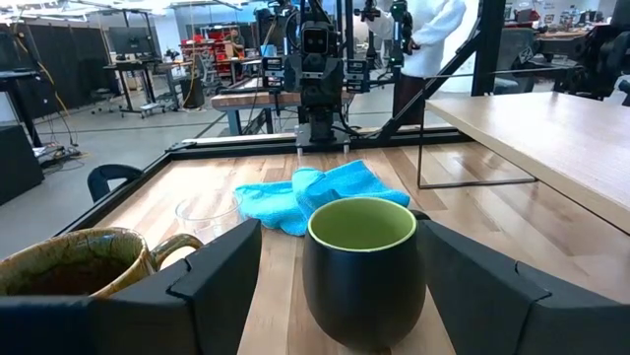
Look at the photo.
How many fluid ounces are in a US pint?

16 fluid ounces

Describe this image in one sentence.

A dark gripper is around a black cup with a pale green inside on a wooden tabletop, with a brown glazed mug, a clear glass and a blue cloth nearby, and robot equipment and a workshop-like room behind.

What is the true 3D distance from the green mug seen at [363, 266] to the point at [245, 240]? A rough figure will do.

Approximately 146 mm.

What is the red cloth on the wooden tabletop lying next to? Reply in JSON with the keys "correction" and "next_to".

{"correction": "The cloth is bright blue, not red.", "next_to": "a clear glass"}

